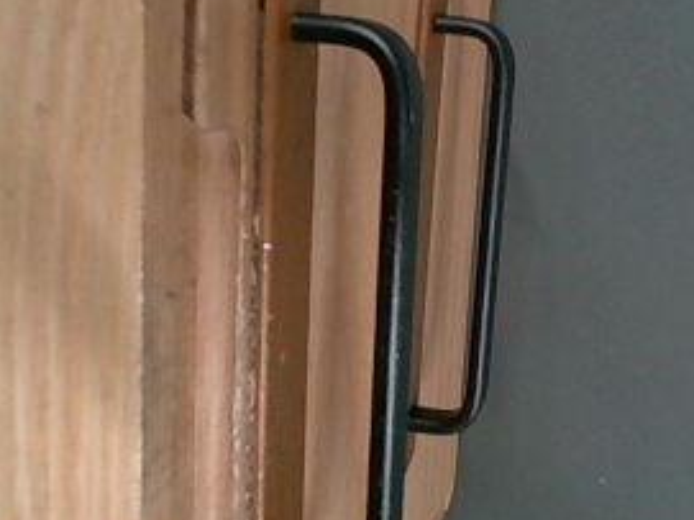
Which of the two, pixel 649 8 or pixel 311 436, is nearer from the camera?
pixel 311 436

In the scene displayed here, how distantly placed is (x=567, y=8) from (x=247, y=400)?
0.316 meters

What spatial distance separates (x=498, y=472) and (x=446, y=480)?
0.110 ft

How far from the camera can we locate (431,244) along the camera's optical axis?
422 mm

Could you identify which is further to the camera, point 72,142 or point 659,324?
point 659,324

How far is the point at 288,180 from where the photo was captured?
0.253m

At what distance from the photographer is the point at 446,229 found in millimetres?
447

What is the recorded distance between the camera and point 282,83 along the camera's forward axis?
9.51 inches

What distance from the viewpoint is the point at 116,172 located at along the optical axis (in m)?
0.201

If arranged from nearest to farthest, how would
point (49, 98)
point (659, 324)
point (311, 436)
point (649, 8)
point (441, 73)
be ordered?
point (49, 98) → point (311, 436) → point (441, 73) → point (649, 8) → point (659, 324)

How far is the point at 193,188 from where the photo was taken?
0.217m

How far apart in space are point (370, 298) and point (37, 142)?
142mm

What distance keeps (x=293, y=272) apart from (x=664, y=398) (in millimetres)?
319

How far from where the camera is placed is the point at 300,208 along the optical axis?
0.262 meters

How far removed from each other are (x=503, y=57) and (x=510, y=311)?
196mm

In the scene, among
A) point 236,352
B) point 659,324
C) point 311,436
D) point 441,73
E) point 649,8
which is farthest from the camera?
point 659,324

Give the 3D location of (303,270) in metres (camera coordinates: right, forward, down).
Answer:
(-0.011, 0.269, 0.003)

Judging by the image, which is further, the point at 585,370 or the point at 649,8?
the point at 585,370

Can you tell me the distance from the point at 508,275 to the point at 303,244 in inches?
11.00

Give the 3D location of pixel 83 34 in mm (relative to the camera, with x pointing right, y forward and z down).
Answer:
(-49, 197, -43)

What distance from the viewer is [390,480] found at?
10.33 inches

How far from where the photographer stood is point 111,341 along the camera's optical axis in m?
0.209

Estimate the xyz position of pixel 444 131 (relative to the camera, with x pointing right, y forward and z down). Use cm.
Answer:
(4.2, 41.6, -5.4)
